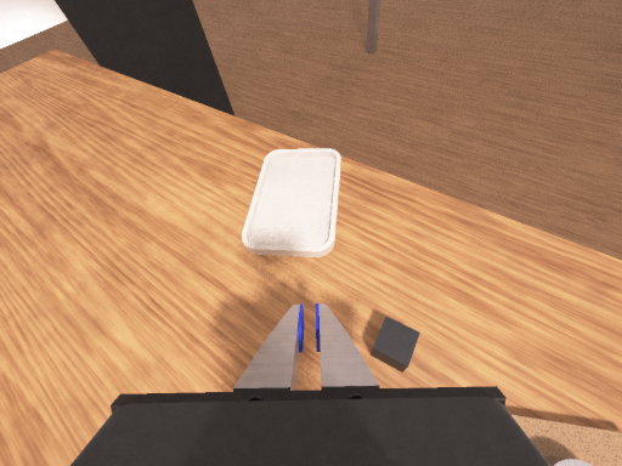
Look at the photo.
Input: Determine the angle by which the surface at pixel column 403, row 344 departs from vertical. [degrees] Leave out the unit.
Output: 90
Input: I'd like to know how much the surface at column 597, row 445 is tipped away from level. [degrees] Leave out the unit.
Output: 0
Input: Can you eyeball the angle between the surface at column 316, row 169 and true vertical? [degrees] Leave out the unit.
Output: 90
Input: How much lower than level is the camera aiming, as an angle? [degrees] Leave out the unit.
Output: 55
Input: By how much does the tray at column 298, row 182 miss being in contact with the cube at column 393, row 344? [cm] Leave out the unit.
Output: 10.2
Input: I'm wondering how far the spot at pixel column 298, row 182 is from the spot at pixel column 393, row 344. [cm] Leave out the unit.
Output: 25.3
